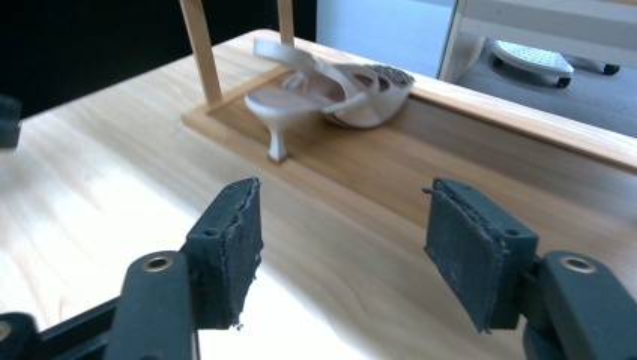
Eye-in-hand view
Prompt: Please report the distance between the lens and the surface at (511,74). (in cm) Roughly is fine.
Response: 174 centimetres.

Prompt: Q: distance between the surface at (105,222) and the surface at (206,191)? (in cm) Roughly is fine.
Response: ~9 centimetres

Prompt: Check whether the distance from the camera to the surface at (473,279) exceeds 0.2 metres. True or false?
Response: false

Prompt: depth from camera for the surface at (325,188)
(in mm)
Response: I'd say 290 millimetres.

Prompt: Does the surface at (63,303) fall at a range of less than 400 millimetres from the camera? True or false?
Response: true

